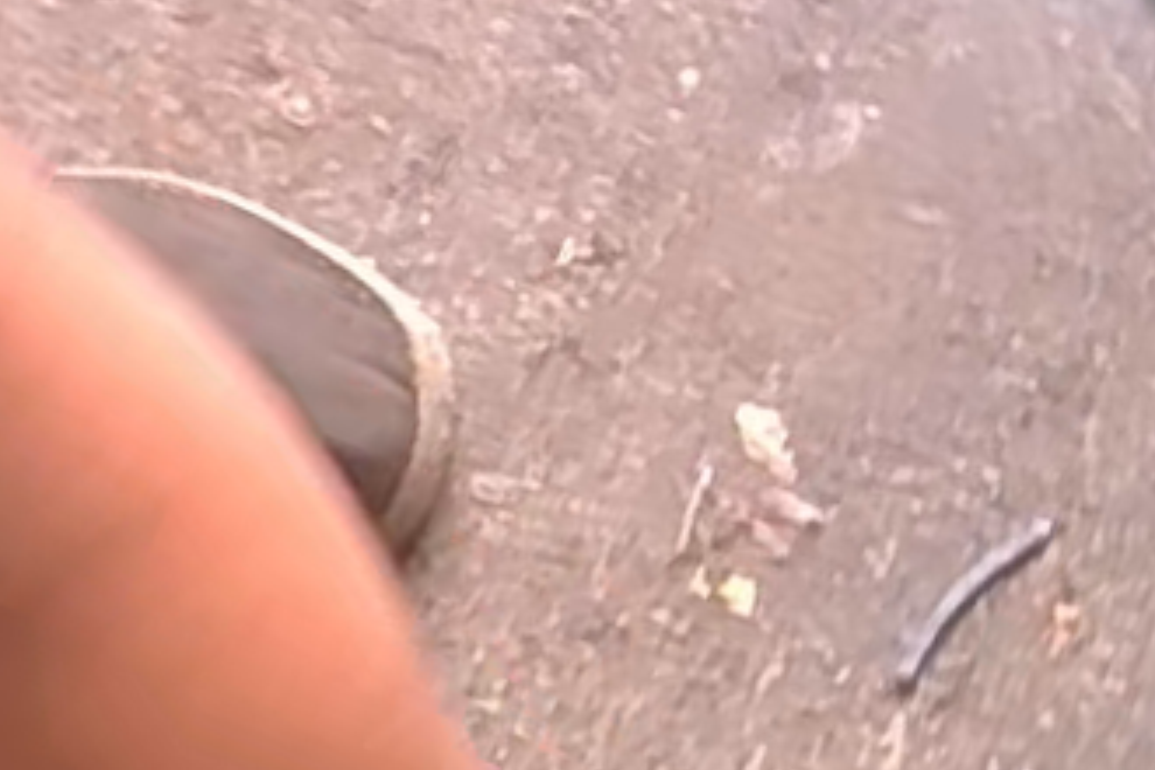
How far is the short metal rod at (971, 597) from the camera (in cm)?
50.6
